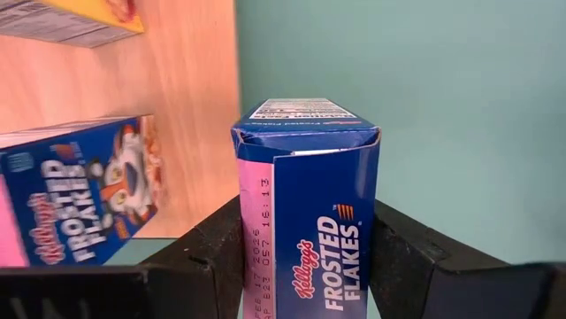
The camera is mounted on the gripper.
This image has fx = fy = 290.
**Do you think the point at (335, 47) or the point at (104, 41) is closer to the camera?**
the point at (104, 41)

**Depth reading at the point at (358, 140)? Answer in cm.**
7.3cm

**How much distance separates the camera from the point at (434, 306)? Answer in cm.**
5.8cm

**Give the range difference of the point at (546, 152) relative to the point at (211, 96). Answer in cm.**
4.2cm

